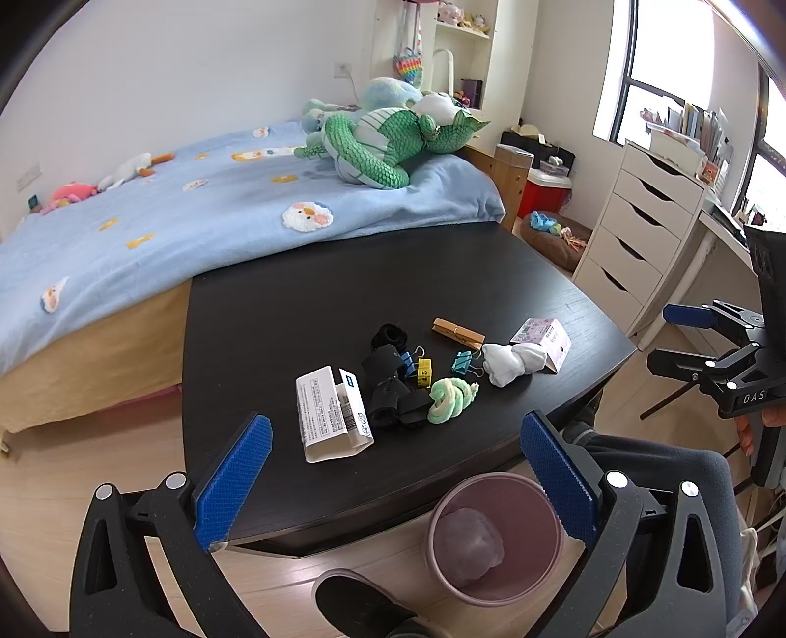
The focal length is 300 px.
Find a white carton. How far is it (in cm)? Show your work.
Pixel: (334, 421)
Edge pixels: (299, 419), (363, 405)
Size in pixels = √((363 − 299)² + (419 − 405)²) = 66 px
Real size ≈ 5.2 cm
Distance = focal length × real size ÷ size in pixels = 300 × 5.2 ÷ 66 = 23.6 cm
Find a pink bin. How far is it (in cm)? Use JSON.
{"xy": [511, 501], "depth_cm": 43.1}
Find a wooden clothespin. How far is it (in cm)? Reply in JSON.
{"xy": [473, 339], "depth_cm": 33.0}
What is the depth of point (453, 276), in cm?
43.2
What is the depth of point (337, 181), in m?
0.601
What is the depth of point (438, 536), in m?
0.466
